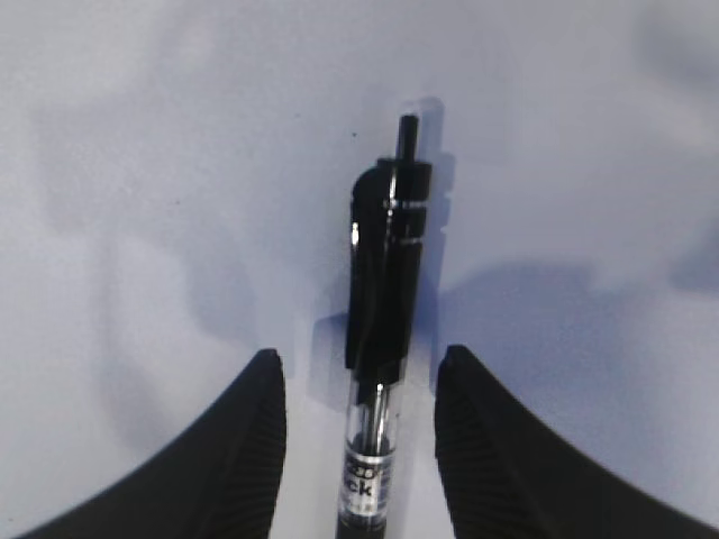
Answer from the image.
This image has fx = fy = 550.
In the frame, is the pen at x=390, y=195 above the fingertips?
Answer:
Yes
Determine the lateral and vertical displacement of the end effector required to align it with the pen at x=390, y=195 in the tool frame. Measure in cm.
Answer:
Right: 0.7 cm, then up: 3.8 cm
